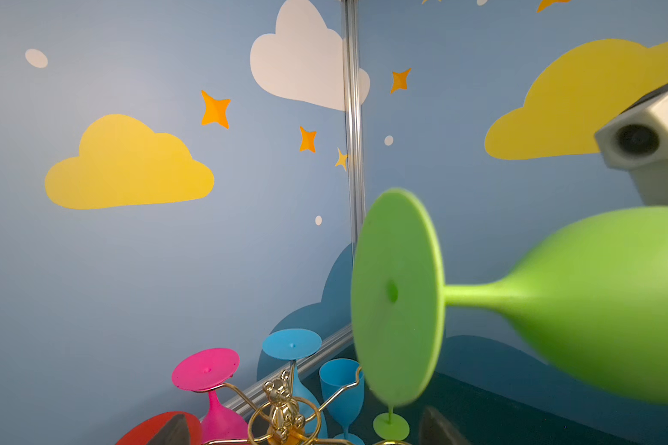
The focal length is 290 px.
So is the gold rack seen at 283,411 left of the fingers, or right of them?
left
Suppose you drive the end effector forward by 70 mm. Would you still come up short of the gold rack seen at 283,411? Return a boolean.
True
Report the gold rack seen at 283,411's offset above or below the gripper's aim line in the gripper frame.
Down: 134 mm
